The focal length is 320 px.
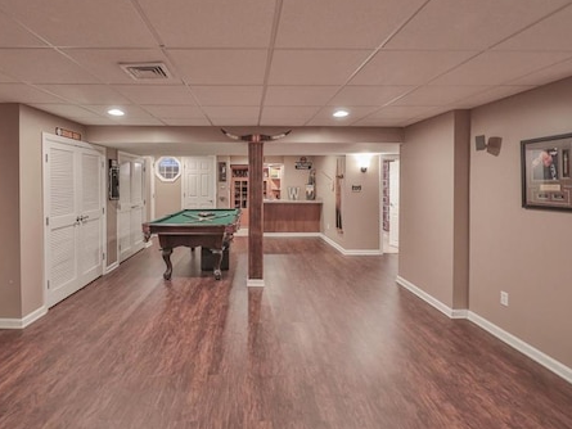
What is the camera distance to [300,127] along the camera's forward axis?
4.64 metres

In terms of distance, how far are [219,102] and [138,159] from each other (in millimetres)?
4217

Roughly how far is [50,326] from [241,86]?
3064 millimetres

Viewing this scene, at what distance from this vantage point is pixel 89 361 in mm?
2552

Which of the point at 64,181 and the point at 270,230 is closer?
the point at 64,181

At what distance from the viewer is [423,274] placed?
4.50 metres

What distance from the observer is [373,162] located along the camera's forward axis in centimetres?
697

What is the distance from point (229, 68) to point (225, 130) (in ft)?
7.73

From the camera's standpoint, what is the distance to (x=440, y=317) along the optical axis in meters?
3.90

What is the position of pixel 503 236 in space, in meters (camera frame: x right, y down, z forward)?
(2.02, 0.19, 3.41)

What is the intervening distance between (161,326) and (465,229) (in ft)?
11.3

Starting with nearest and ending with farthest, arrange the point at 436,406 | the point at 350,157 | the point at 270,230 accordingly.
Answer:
the point at 436,406
the point at 350,157
the point at 270,230

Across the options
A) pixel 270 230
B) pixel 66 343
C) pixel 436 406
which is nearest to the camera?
pixel 436 406

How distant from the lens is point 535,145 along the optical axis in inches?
117

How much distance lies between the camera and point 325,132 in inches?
185

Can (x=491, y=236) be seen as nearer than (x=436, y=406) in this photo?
No

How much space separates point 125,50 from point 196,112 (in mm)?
1743

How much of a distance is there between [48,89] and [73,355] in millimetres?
2296

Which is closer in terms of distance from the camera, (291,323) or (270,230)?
(291,323)

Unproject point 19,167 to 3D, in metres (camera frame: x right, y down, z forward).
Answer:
(-2.69, -0.47, 2.90)

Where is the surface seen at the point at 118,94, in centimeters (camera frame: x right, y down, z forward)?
(-152, -109, 268)

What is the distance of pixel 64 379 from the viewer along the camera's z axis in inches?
90.7

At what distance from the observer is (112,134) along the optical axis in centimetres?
423
